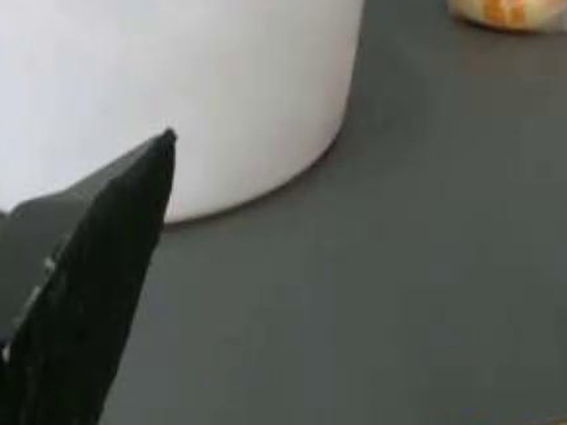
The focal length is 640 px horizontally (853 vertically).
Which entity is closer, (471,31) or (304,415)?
(304,415)

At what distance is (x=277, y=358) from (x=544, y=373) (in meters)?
0.08

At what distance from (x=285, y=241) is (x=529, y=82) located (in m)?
0.18

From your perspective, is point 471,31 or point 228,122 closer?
point 228,122

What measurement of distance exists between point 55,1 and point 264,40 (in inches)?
2.57

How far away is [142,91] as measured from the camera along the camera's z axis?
21.1 cm

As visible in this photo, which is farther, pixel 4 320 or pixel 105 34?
pixel 105 34

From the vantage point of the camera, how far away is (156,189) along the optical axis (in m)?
0.12

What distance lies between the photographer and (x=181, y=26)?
20.3 cm

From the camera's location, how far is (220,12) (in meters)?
0.20

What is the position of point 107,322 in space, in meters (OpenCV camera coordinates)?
(-0.028, 0.013, 0.106)

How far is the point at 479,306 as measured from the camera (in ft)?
0.69

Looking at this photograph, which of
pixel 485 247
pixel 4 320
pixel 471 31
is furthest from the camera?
pixel 471 31

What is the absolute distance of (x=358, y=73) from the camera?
1.168ft

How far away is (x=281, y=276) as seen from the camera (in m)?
0.23

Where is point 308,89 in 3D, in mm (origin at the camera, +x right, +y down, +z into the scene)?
(10, -36, 245)

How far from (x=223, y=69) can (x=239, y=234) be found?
52mm

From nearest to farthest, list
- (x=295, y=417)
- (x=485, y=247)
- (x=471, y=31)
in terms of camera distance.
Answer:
(x=295, y=417)
(x=485, y=247)
(x=471, y=31)

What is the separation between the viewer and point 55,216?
3.93 inches

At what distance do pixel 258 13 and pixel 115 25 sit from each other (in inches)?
1.77

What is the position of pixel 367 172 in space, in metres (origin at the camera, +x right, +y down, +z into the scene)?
(0.037, -0.014, 0.276)

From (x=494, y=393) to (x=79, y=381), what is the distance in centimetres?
12.8

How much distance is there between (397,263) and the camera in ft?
0.76
